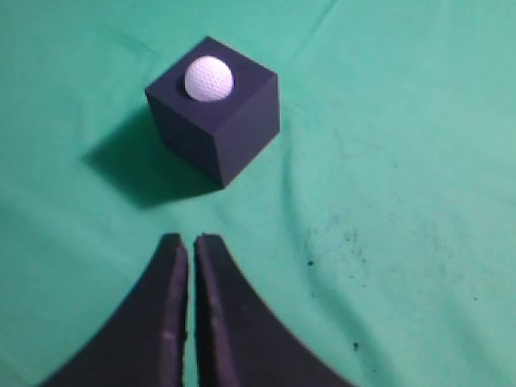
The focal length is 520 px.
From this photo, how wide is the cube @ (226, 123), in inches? About 4.3 in, judging by the image.
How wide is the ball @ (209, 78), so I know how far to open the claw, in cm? I'd put it at 3.9 cm.
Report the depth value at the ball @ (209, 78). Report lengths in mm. Roughly 412 mm.
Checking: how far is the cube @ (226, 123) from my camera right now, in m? Approximately 0.400 m.
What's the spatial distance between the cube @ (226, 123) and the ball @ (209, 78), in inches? Estimated: 1.6 in.
